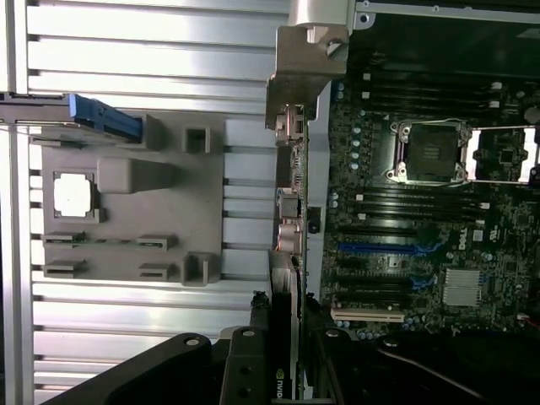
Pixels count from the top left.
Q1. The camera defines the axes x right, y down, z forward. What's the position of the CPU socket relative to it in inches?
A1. (7.4, -2.2, 15.3)

